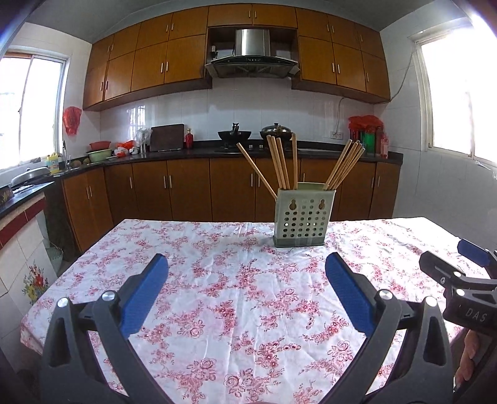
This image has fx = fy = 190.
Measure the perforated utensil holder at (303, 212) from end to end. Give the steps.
True span ≈ 15.3 cm
Edges: (301, 246), (306, 182)
Apparent span = √((306 - 301)² + (246 - 182)²) = 64 px
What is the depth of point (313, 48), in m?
1.329
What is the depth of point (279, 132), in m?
1.603
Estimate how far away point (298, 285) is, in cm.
31.1
